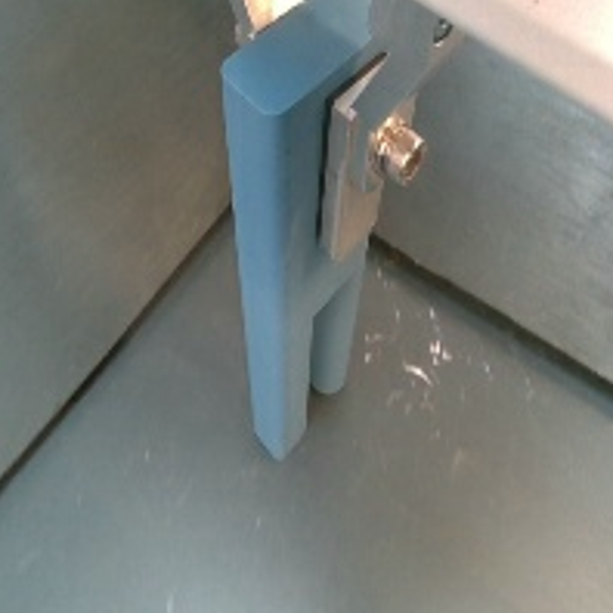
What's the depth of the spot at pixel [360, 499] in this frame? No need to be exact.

about 22cm

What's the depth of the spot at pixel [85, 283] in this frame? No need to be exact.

about 24cm

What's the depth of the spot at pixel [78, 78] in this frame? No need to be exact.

about 24cm

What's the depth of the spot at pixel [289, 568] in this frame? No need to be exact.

about 20cm

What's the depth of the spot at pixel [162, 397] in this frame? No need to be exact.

about 24cm

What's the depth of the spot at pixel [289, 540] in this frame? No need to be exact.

about 21cm

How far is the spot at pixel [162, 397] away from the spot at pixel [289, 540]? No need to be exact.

about 8cm

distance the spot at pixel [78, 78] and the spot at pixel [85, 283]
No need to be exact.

about 8cm

